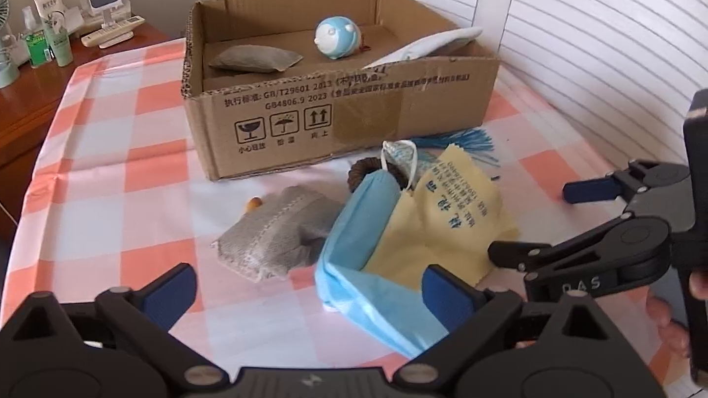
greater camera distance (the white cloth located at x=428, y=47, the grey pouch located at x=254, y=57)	The grey pouch.
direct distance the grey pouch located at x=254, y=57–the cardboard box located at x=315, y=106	13.2 cm.
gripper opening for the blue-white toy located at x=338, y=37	5.0 cm.
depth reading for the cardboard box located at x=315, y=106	24.9 cm.
